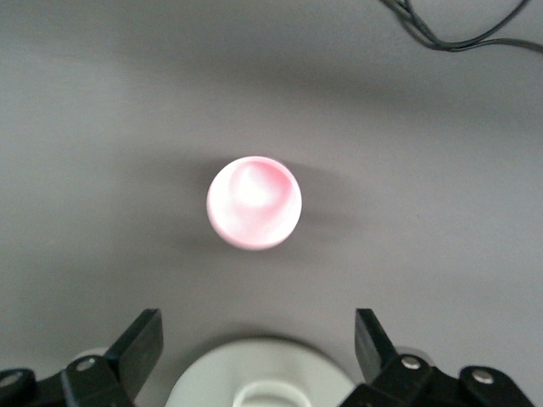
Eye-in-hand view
quick check: the surface at column 319, row 164 or the surface at column 347, row 350 closer to cam?
Options: the surface at column 319, row 164 | the surface at column 347, row 350
the surface at column 319, row 164

How far back from the lens is the surface at column 349, row 58?
Options: 31.6 centimetres | 7.0 centimetres | 14.9 centimetres
31.6 centimetres

Compared with the surface at column 323, row 86, is the surface at column 376, row 386 closer to the camera?
Options: No | Yes
Yes

